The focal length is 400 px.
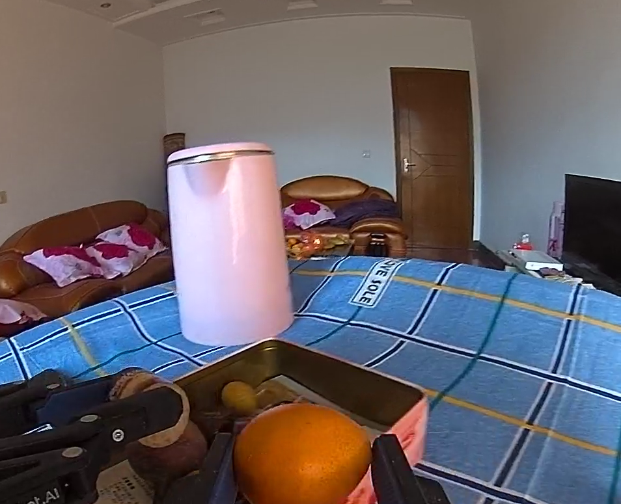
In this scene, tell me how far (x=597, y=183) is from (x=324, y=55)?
3356 millimetres

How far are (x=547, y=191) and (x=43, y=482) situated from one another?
9.840 ft

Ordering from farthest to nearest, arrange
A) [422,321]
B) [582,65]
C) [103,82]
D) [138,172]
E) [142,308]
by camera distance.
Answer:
[138,172] → [103,82] → [582,65] → [142,308] → [422,321]

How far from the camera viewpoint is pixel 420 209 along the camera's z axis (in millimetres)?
4370

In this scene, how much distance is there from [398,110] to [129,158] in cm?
286.2

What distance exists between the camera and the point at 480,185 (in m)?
4.209

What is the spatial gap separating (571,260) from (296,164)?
3.107 metres

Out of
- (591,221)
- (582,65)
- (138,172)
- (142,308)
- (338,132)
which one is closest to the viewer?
(142,308)

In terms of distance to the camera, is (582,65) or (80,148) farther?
(80,148)

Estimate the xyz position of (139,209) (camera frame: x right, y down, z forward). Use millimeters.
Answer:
(-1543, -449, 3432)

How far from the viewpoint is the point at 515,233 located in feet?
10.269

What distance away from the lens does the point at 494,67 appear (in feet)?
10.862

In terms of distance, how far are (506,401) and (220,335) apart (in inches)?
11.61

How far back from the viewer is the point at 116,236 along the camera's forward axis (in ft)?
9.010

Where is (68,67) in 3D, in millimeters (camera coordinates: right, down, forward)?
(-2088, -1792, 2848)

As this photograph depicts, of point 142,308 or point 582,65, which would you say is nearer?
point 142,308

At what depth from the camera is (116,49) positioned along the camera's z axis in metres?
3.476

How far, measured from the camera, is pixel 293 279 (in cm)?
56.8

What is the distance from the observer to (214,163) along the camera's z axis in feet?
1.263

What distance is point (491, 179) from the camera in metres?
3.773

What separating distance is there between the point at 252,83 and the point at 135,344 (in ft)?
14.168

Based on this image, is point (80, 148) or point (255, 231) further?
point (80, 148)

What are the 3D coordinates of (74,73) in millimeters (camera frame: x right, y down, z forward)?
(-2067, -1754, 2930)
